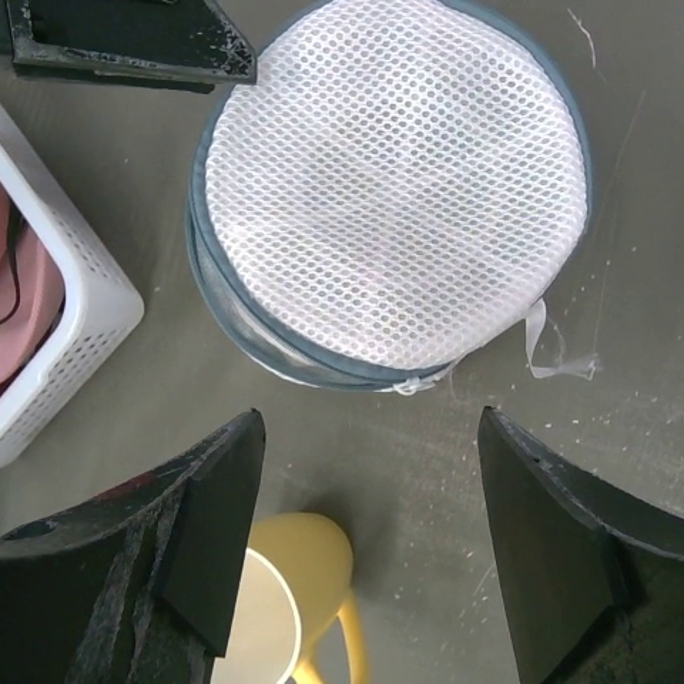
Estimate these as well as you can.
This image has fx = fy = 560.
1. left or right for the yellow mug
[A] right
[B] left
[B] left
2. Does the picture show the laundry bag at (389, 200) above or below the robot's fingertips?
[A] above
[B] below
[A] above
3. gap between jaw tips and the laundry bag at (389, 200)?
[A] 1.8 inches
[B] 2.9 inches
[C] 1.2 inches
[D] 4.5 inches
[D] 4.5 inches
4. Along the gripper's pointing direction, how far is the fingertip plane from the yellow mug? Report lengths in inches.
0.7 inches.
